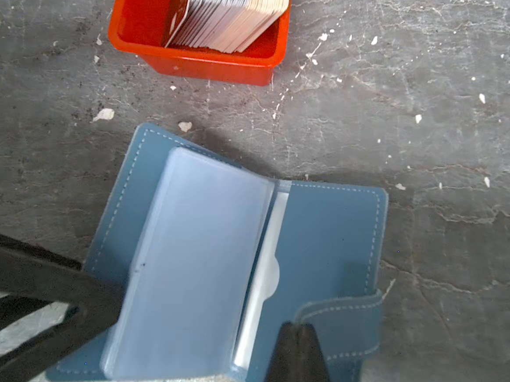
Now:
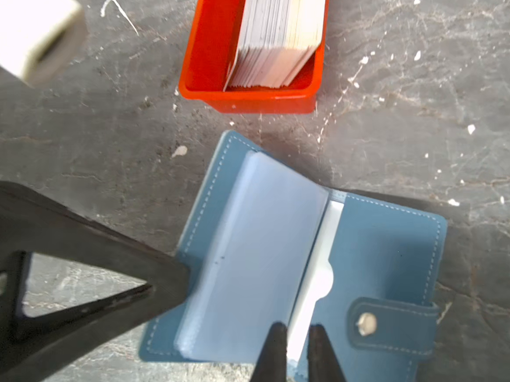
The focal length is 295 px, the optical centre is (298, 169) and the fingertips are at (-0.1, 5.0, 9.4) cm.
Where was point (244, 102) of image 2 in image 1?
[190, 65]
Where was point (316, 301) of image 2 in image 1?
[263, 302]
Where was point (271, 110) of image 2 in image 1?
[222, 77]
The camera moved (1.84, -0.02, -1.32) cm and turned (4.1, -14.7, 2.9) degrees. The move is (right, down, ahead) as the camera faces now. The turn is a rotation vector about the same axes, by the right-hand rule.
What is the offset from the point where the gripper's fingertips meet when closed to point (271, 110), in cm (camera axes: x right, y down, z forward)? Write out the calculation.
Same point in image 1: (222, 77)
Lens distortion: small
Corrected for the turn = (222, 77) rotated by (-4.1, 14.7, -2.9) degrees = (296, 104)
Disparity in x = 296 - 271 = 25 px
Pixels from centre = 296 - 298 = -2 px
Depth = (focal length * move right - pixels from centre * move ahead) / disparity = (295 * 1.84 - (-2) * (-1.32)) / 25 = (542.8 - 2.64) / 25 = 540.16 / 25 = 21.6 cm
Right of the camera: about -1.9 cm
Down from the camera: about -4.1 cm
From the fingertips = (right, down, depth) - fingertips = (-1.9, -4.1, 21.6) - (-0.1, 5.0, 9.4) = (-1.8, -9.1, 12.2) cm
Would closing now pinch that exact spot? no
